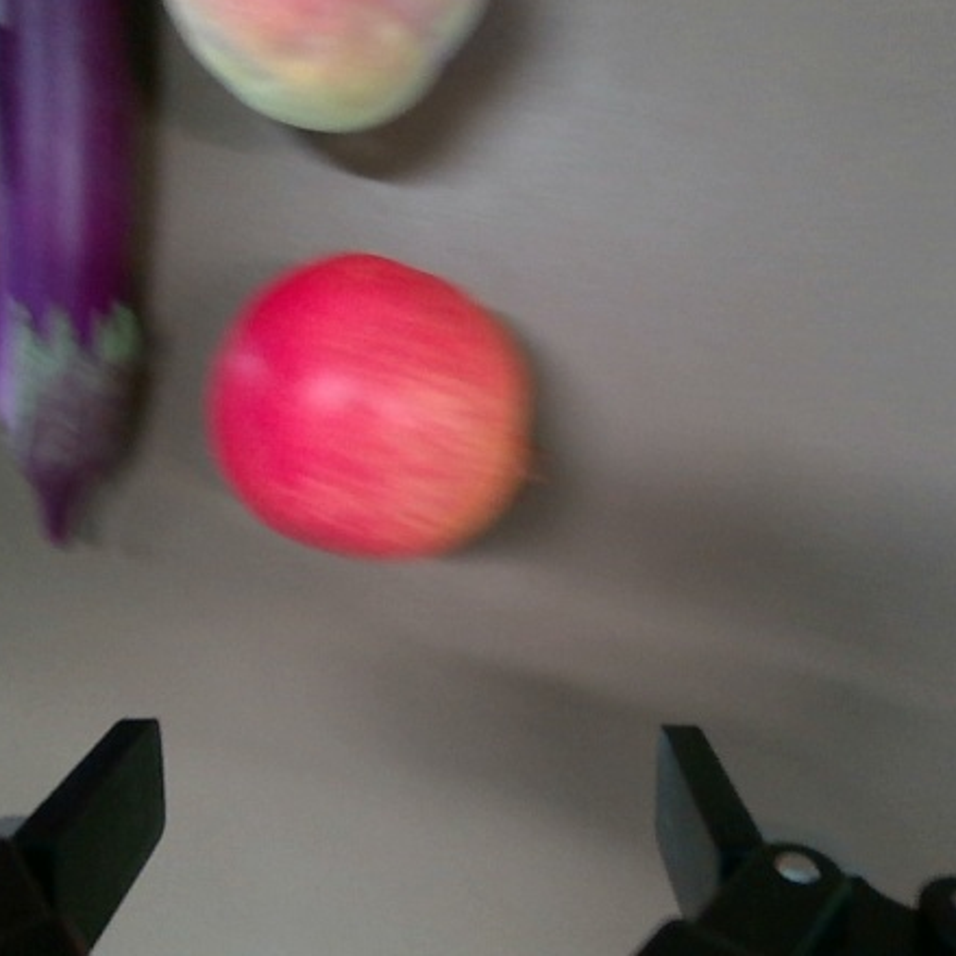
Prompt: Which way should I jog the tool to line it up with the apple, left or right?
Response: Hmm, left.

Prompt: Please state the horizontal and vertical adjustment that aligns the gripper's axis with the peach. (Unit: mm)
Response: About 20 mm left and 151 mm up.

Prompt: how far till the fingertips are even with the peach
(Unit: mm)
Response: 36 mm ahead.

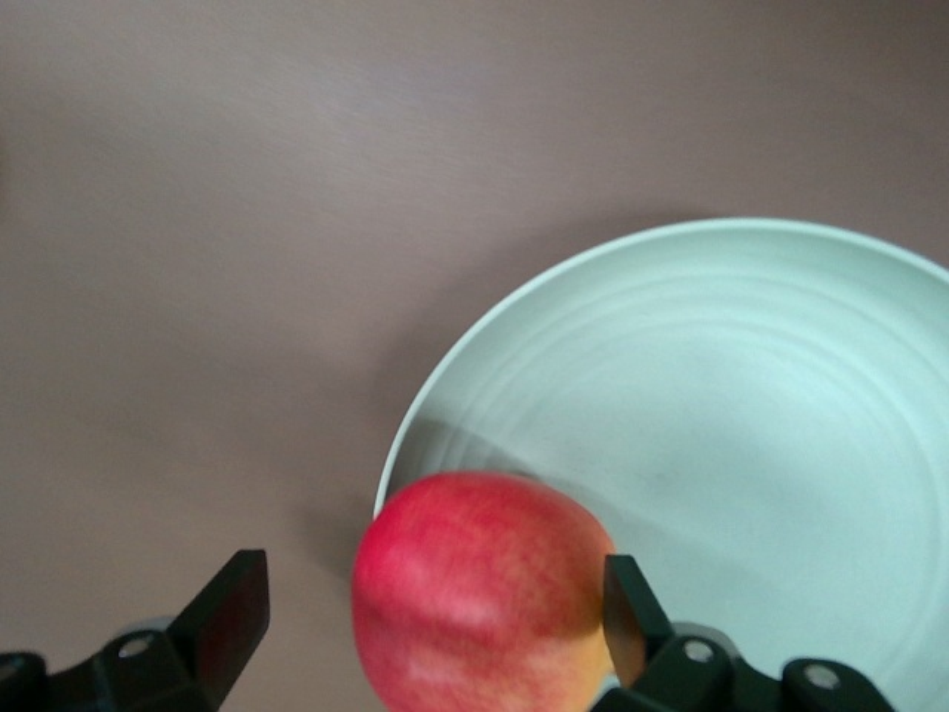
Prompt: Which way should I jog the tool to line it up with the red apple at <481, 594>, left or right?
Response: Hmm, right.

